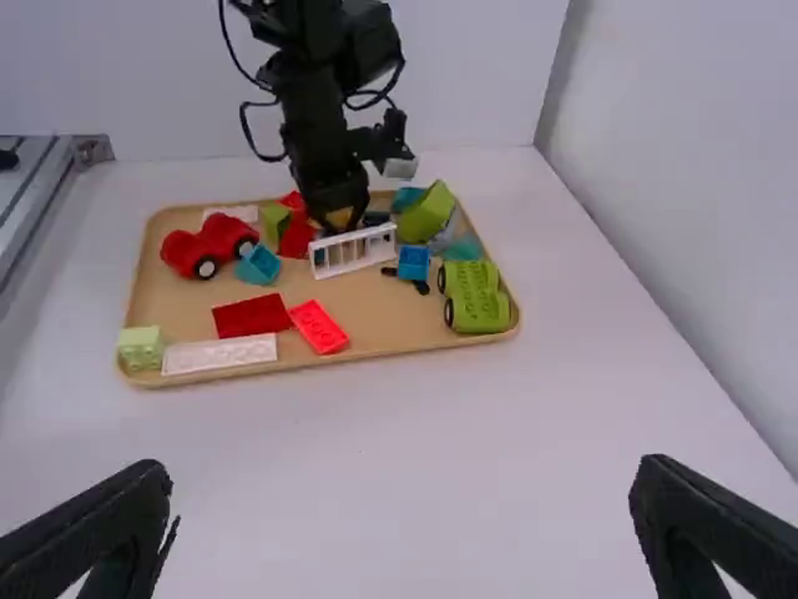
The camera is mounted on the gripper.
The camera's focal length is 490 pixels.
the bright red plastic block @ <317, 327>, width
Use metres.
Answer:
0.030 m
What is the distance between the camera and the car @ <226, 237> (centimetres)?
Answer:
52.2 cm
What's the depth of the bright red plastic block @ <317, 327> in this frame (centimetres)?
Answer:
46.0 cm
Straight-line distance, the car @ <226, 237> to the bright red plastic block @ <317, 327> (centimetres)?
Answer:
15.5 cm
